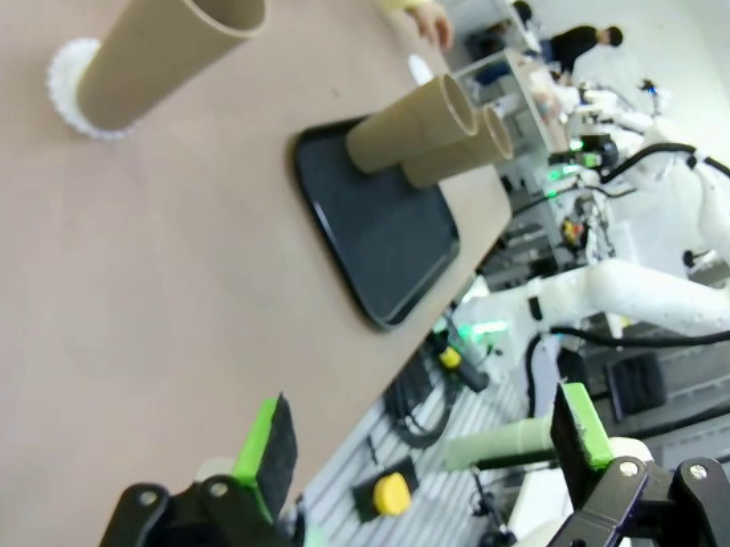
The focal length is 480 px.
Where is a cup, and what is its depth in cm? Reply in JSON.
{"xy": [431, 117], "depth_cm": 55.4}
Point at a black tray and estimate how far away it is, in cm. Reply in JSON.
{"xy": [390, 231], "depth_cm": 66.0}
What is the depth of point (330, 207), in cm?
56.5
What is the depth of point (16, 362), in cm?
23.6
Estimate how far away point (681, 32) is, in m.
3.928
